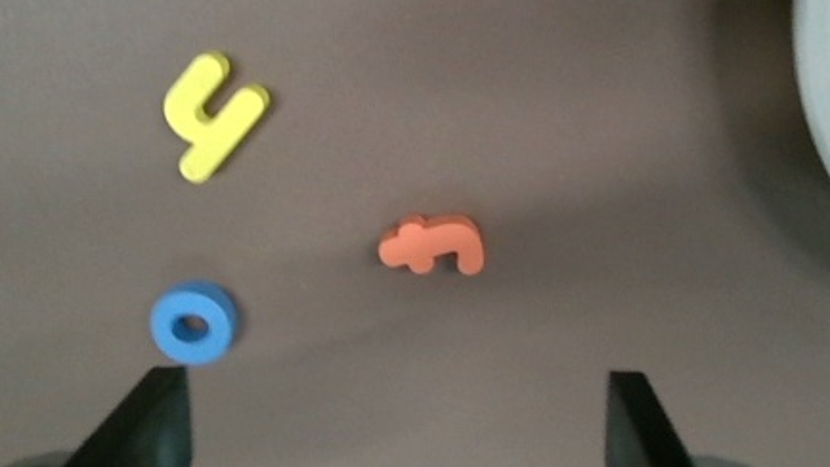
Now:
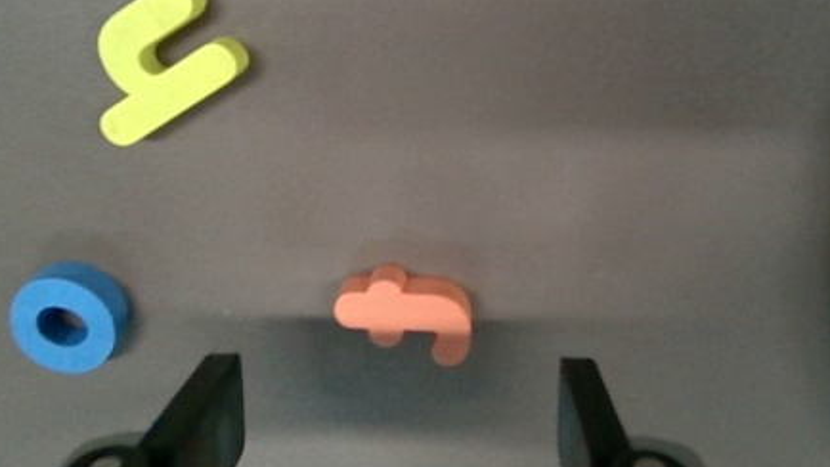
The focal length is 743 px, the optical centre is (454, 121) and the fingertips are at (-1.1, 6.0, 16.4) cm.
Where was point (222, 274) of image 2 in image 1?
[294, 257]
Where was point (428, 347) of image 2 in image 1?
[454, 263]
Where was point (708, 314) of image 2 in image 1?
[651, 185]
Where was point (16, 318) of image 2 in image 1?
[155, 331]
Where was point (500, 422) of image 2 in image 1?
[524, 302]
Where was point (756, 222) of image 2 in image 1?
[660, 106]
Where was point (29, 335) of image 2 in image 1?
[168, 341]
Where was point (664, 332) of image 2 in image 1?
[623, 207]
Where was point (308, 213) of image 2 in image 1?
[342, 193]
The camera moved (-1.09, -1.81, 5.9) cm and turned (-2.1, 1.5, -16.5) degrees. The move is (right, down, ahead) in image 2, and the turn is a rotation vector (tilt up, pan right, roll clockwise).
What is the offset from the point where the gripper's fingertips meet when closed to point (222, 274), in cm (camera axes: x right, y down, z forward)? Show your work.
Match in image 1: (294, 257)
Lens distortion: small
Corrected for the turn = (294, 257) rotated by (2.1, -1.5, 16.5) degrees = (246, 176)
Parallax in y = 176 - 274 = -98 px
Pixels from centre = 176 - 121 = 55 px
Depth = (focal length · move down - pixels from centre · move ahead) / parallax = (743 · (-1.81) - 55 · 5.9) / (-98) = (-1344.83 - 324.5) / (-98) = -1669.33 / (-98) = 17.0 cm
Right of the camera = (x - centre x) · depth / focal length = (222 - 454) · 17.0 / 743 = -5.3 cm
Down from the camera = (y - centre y) · depth / focal length = (274 - 121) · 17.0 / 743 = 3.5 cm
Offset = (right, down, depth) - fingertips = (-5.3, 3.5, 17.0) - (-1.1, 6.0, 16.4) = (-4.2, -2.5, 0.6) cm
Between the fingers? no
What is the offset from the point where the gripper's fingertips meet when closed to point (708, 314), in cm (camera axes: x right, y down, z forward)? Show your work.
Match in image 1: (651, 185)
Lens distortion: small
Corrected for the turn = (651, 185) rotated by (2.1, -1.5, 16.5) degrees = (608, 208)
Parallax in y = 208 - 314 = -106 px
Pixels from centre = 208 - 121 = 87 px
Depth = (focal length · move down - pixels from centre · move ahead) / parallax = (743 · (-1.81) - 87 · 5.9) / (-106) = (-1344.83 - 513.3) / (-106) = -1858.13 / (-106) = 17.5 cm
Right of the camera = (x - centre x) · depth / focal length = (708 - 454) · 17.5 / 743 = 6.0 cm
Down from the camera = (y - centre y) · depth / focal length = (314 - 121) · 17.5 / 743 = 4.5 cm
Offset = (right, down, depth) - fingertips = (6.0, 4.5, 17.5) - (-1.1, 6.0, 16.4) = (7.1, -1.5, 1.1) cm
Between the fingers? no
